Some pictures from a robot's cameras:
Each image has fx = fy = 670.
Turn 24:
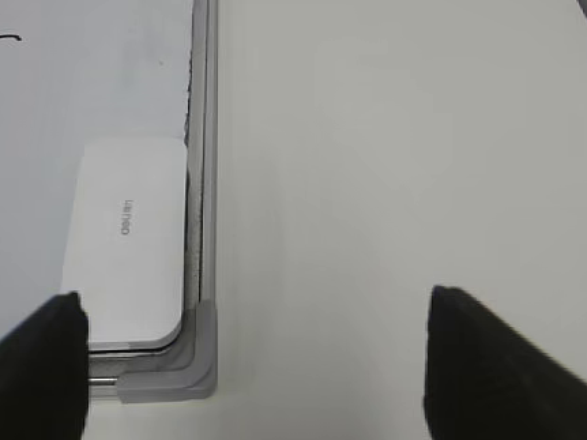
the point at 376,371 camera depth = 35.1 centimeters
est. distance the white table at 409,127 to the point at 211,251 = 16.4 centimeters
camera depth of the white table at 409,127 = 45.0 centimeters
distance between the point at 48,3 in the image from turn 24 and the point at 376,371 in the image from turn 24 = 36.2 centimeters
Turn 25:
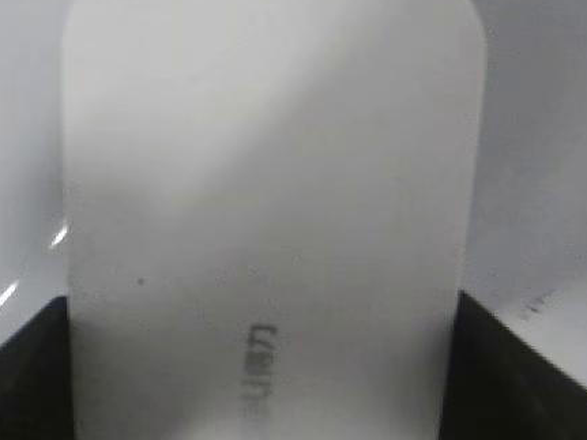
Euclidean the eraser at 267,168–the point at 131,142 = 2.2 centimeters
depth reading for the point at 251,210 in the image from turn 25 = 10.8 centimeters
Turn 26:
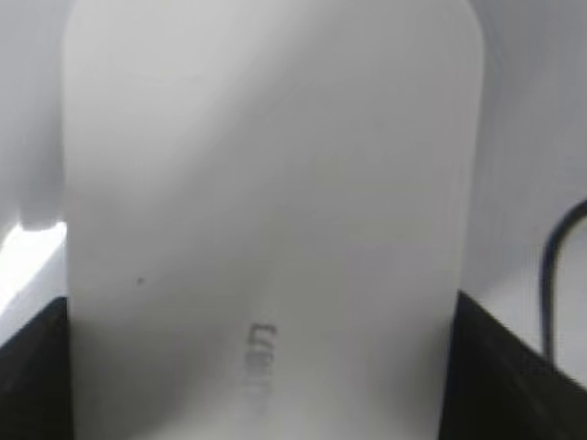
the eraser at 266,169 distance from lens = 10.5 centimeters
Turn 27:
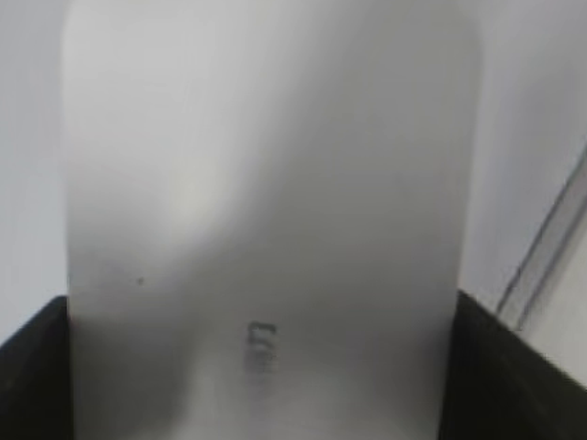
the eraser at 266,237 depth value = 10.9 centimeters
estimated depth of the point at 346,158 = 10.7 centimeters
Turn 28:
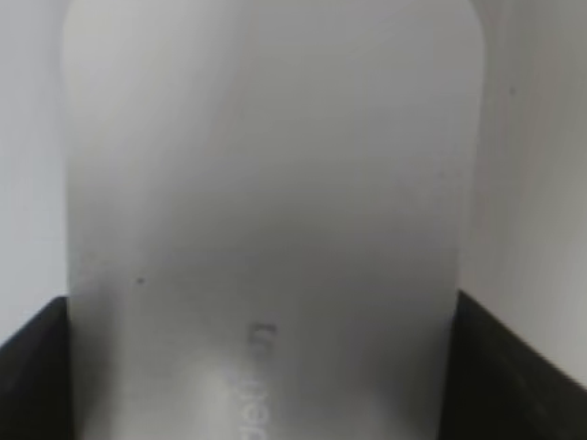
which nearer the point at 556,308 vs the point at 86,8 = The point at 86,8
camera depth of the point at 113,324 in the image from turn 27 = 11.2 centimeters
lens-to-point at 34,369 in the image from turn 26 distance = 9.0 centimeters
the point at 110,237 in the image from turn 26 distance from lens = 10.6 centimeters
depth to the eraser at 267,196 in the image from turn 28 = 10.8 centimeters
